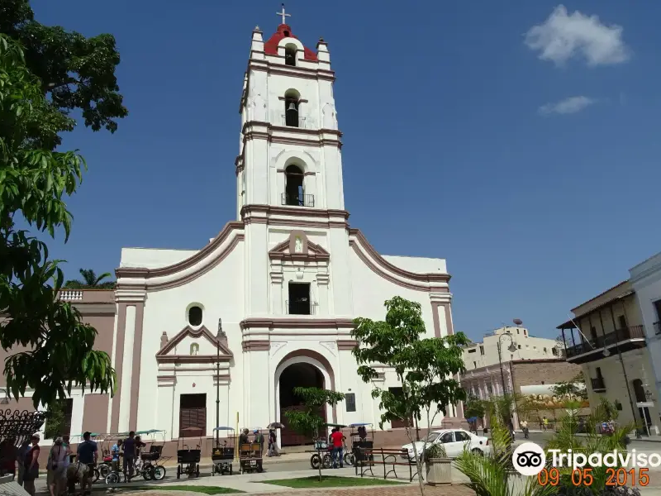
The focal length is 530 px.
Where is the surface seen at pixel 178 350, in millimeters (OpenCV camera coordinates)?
(-7098, 4786, 24819)

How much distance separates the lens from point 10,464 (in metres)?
9.31

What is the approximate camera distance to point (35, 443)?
12.1 meters

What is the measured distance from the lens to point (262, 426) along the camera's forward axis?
946 inches

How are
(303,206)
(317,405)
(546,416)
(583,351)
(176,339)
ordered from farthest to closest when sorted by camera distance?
(546,416) > (583,351) > (303,206) > (176,339) > (317,405)

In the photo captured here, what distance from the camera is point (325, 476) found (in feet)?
50.6

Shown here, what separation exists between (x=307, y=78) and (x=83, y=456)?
965 inches

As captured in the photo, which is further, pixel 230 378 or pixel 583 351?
pixel 583 351

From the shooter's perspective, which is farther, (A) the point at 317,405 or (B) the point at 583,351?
(B) the point at 583,351

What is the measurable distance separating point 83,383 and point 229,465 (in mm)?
10872

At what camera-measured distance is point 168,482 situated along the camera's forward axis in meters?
15.9

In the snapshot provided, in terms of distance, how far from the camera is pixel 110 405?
76.4ft

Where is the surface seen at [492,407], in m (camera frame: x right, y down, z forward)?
(2.32, 2.27, 7.66)

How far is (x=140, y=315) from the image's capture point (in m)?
24.9

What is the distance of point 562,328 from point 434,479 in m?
30.8

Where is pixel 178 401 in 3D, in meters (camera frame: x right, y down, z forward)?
(-6.91, 6.94, 24.16)

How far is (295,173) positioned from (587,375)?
85.3 ft

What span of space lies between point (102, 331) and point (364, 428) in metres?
12.8

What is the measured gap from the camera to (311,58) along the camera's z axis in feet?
109

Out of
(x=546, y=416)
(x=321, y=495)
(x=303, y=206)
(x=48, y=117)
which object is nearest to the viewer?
(x=321, y=495)

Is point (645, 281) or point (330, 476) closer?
point (330, 476)

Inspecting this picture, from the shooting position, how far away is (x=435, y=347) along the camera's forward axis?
43.1 ft

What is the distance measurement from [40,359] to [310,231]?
20659 mm
